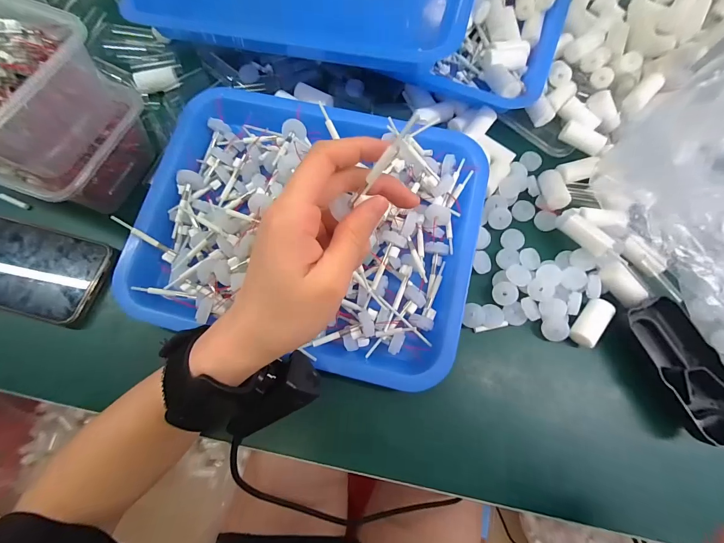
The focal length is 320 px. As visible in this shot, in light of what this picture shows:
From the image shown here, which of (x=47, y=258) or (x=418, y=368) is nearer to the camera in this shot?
(x=418, y=368)

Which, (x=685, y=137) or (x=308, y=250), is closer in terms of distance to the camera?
(x=308, y=250)

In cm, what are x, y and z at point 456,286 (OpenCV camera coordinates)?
(7.8, 1.2, 26.4)

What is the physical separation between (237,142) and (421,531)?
0.476m

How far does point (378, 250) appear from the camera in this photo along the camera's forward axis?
0.279m

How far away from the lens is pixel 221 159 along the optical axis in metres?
0.301

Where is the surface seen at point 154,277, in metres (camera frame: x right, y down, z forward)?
(-0.181, 0.005, 0.280)

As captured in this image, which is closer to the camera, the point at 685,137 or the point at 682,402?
the point at 682,402

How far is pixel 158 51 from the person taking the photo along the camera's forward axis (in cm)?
37.0

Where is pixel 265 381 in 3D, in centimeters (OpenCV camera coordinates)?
(-6.3, 7.1, 20.8)

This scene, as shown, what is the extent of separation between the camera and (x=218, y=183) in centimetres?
29.2

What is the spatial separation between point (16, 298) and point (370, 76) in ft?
1.320

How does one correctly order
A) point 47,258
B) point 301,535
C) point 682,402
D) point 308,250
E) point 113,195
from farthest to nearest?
1. point 301,535
2. point 113,195
3. point 47,258
4. point 682,402
5. point 308,250

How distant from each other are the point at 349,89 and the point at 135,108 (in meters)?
0.211

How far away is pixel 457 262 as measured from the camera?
0.268m

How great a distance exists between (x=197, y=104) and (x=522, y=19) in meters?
0.364

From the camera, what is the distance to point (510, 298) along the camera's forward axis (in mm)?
286

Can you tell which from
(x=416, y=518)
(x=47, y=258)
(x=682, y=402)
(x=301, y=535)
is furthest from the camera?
(x=301, y=535)

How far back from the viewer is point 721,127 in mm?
312

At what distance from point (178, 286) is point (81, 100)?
0.178 metres

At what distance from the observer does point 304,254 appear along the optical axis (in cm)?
15.8

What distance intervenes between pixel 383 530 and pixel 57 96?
54.4cm

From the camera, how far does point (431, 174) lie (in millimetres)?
265
